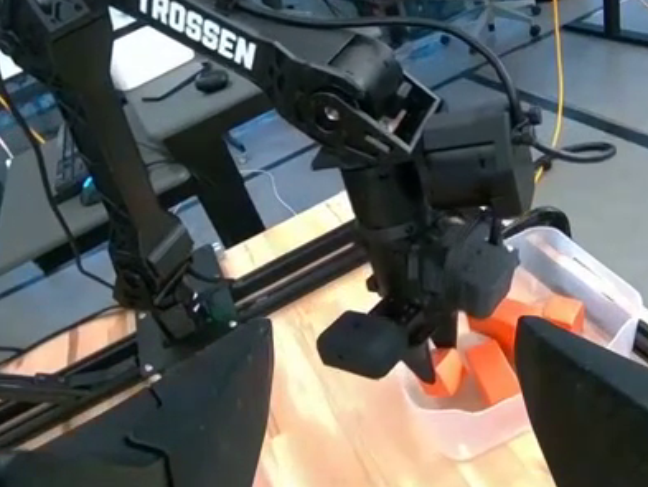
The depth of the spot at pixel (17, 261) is 90.0 cm.
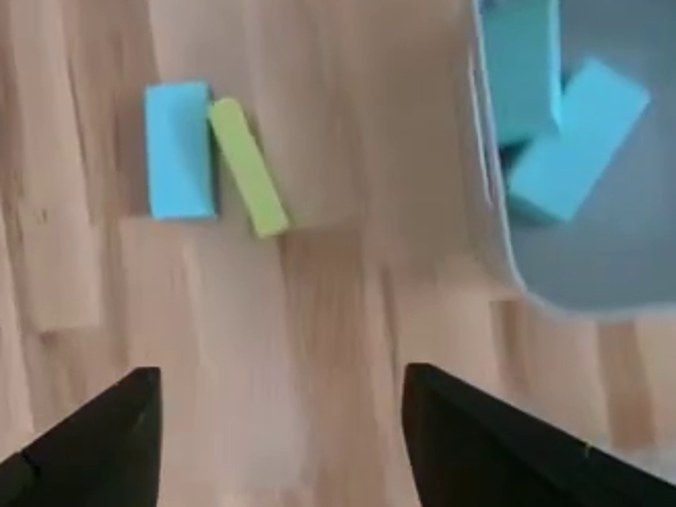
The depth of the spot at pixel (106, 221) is 31.0 cm.
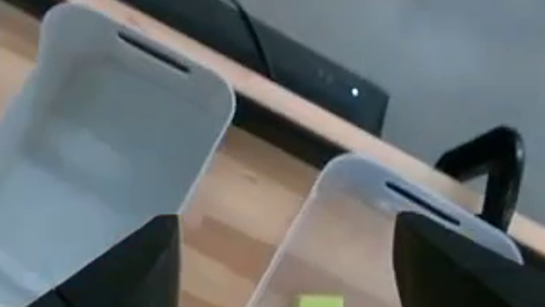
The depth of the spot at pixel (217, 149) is 44.7 cm.
